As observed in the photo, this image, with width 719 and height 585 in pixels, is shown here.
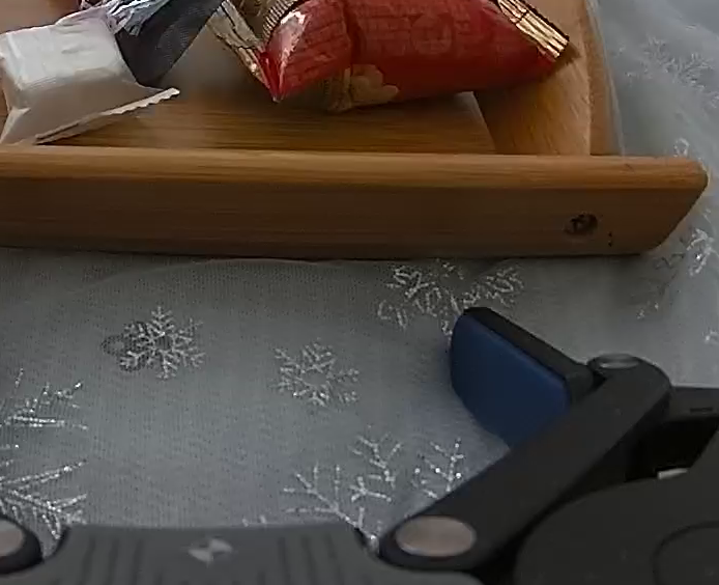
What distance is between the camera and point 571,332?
16.4 cm

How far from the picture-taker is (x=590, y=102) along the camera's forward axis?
0.18 m

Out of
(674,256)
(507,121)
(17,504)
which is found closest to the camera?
(17,504)

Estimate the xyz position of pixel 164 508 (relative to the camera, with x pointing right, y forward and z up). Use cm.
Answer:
(-3.2, 12.6, -3.8)

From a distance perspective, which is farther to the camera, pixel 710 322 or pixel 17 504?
pixel 710 322

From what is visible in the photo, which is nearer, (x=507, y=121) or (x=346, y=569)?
(x=346, y=569)

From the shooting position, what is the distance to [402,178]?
0.16 metres

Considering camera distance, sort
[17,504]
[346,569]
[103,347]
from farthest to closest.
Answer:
[103,347]
[17,504]
[346,569]

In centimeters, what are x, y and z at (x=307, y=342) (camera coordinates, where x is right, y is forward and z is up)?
(-1.0, 15.5, -1.0)

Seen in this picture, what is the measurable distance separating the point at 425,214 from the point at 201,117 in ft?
0.23

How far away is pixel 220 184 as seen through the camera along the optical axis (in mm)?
153

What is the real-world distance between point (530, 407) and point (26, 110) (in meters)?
0.14

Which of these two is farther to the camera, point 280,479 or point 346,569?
point 280,479

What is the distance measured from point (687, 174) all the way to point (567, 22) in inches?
2.45

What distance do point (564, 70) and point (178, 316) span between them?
0.386 ft

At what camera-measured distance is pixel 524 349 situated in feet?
0.39

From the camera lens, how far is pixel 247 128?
0.20 m

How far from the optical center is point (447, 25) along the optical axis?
0.619 feet

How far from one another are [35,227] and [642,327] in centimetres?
13.5

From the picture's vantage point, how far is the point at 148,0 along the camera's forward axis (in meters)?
0.20

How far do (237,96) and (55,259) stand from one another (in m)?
0.07

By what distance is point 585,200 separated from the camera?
0.17 metres

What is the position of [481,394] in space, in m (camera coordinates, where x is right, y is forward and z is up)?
(0.022, 0.139, -0.019)
